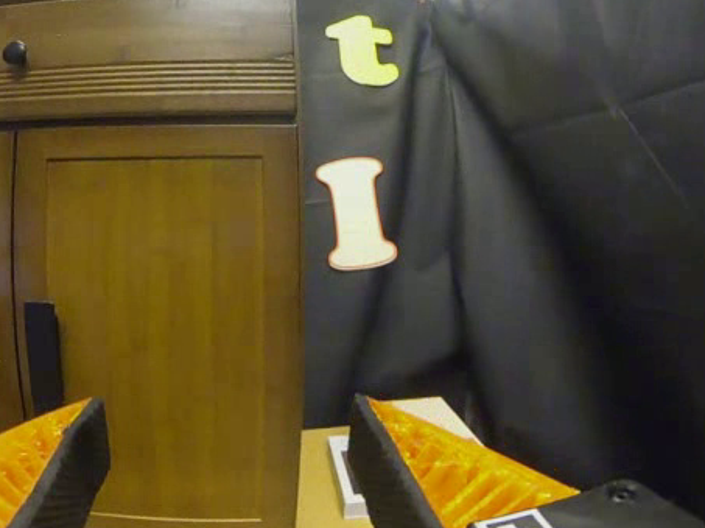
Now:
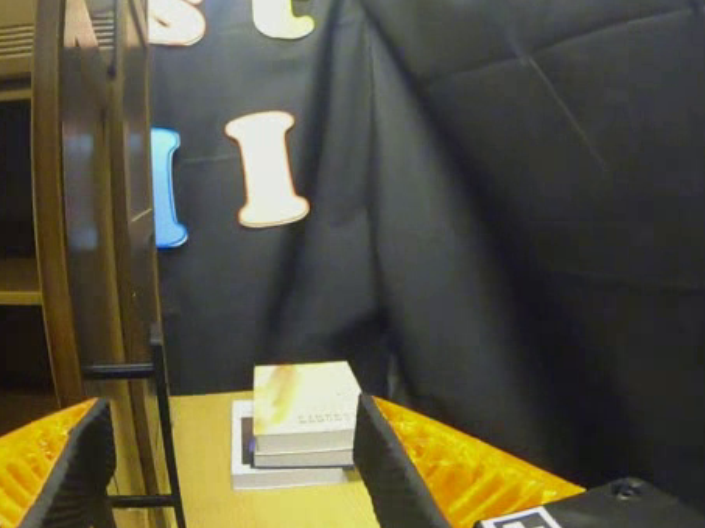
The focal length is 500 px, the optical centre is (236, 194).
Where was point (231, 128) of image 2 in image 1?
[322, 173]
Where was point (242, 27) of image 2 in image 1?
[331, 72]
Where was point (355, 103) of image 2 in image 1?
[437, 150]
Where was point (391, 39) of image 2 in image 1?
[475, 89]
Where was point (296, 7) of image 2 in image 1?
[381, 53]
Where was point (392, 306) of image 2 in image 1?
[474, 344]
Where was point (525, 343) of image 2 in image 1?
[605, 378]
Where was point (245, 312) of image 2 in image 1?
[331, 351]
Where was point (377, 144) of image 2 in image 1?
[462, 189]
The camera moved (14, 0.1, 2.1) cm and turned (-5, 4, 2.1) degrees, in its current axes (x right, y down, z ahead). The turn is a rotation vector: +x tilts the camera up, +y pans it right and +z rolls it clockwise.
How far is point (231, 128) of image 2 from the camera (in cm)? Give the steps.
In image 1: (322, 173)
Lens distortion: too large to triangulate
Depth by eye ≈ 121.3 cm
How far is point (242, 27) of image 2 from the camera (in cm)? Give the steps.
In image 1: (331, 72)
Lens distortion: too large to triangulate
Depth by eye ≈ 126.6 cm
